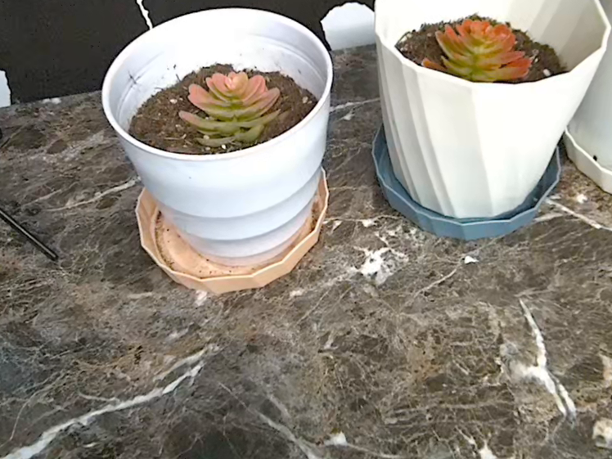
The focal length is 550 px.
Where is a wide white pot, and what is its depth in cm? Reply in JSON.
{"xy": [233, 200], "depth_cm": 30.0}
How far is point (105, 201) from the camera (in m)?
0.424
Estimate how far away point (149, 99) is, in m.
0.349
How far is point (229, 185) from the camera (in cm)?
29.0
